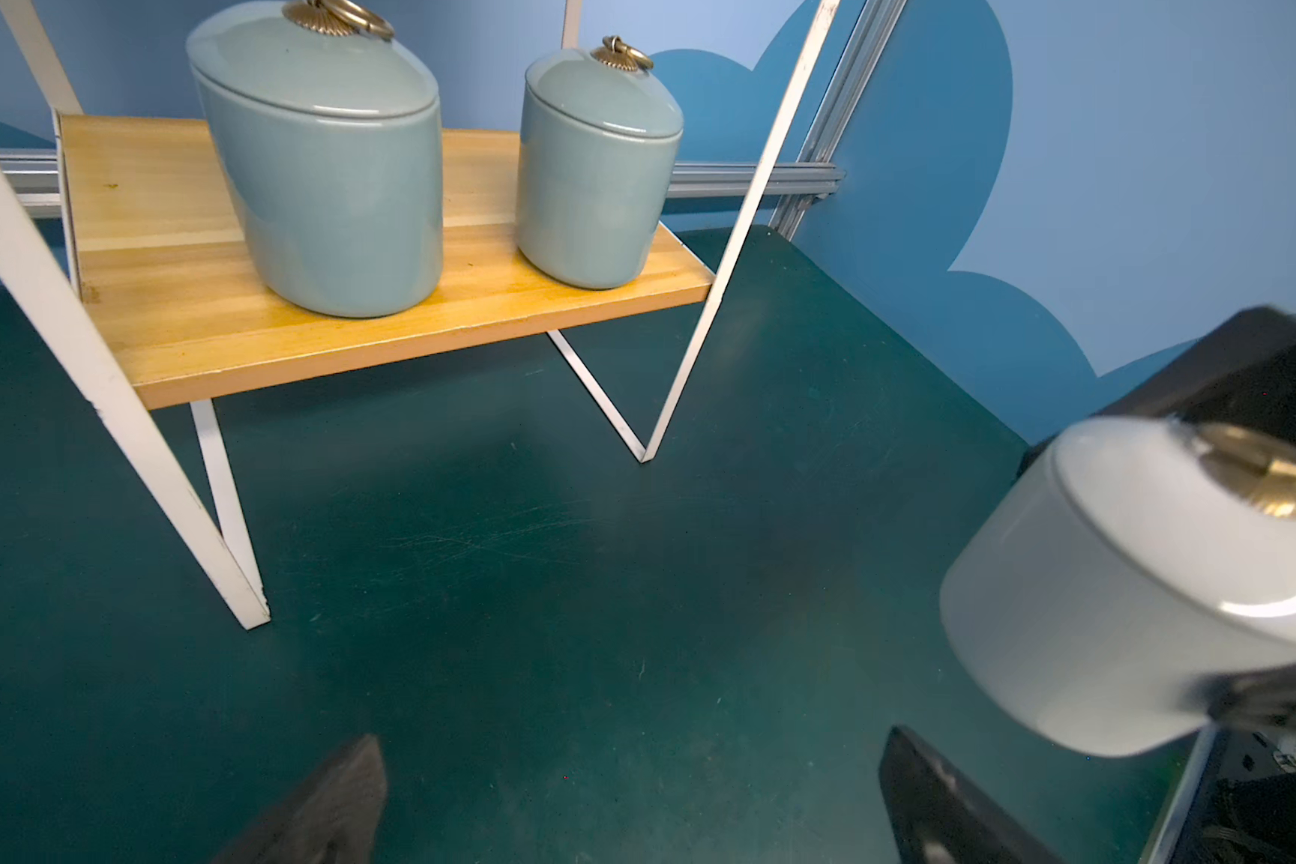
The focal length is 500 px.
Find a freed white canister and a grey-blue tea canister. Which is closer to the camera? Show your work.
Freed white canister: pixel (1156, 569), depth ≈ 11.7 cm
Grey-blue tea canister: pixel (317, 97), depth ≈ 15.4 cm
Compare the depths: 11.7 < 15.4
Answer: freed white canister
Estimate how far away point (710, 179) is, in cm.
65.5
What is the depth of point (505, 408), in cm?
40.6
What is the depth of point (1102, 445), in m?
0.138
